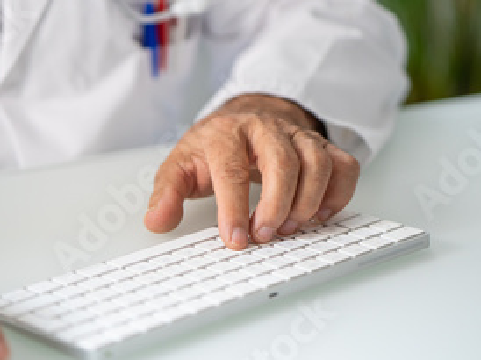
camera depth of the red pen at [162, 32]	1.24 metres
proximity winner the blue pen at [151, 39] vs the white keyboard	the white keyboard
